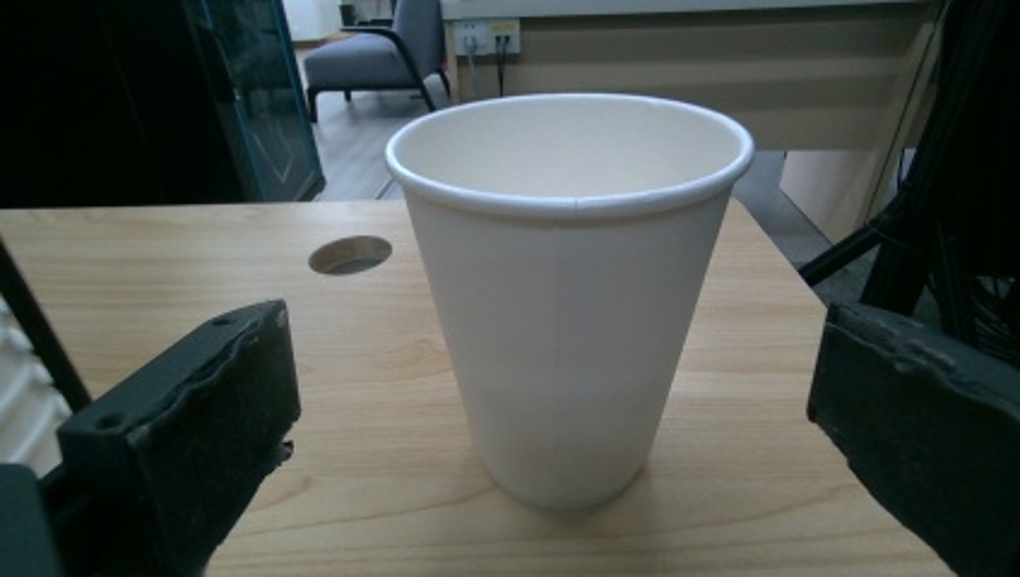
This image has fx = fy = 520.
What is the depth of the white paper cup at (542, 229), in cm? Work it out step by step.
Actual span ≈ 11.2 cm
Edges: (472, 434), (588, 95)
Span in the image = √((588 − 472)² + (434 − 95)²) = 358 px
Depth = focal length × actual span ÷ span in the image = 520 × 11.2 ÷ 358 = 16.3 cm
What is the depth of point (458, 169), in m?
0.16
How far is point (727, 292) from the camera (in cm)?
26.2
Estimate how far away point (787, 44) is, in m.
1.33
